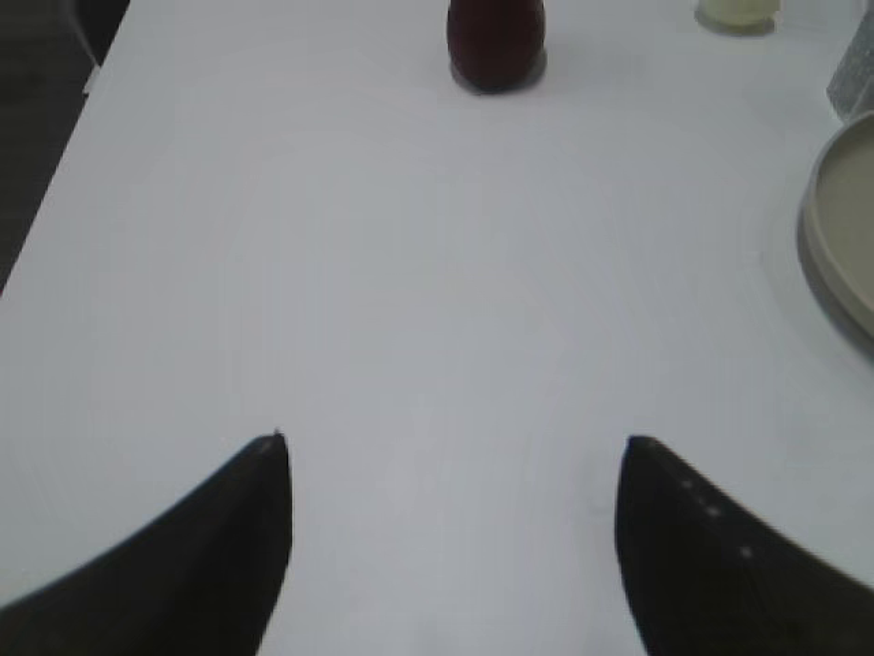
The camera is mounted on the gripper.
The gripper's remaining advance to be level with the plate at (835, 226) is 29 centimetres.
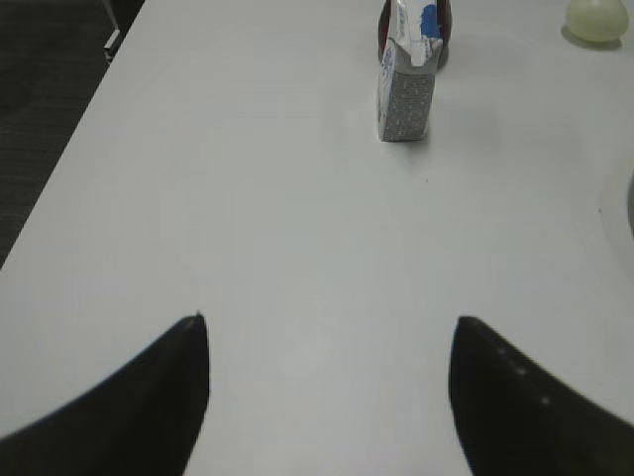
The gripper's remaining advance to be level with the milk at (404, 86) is 28 centimetres.
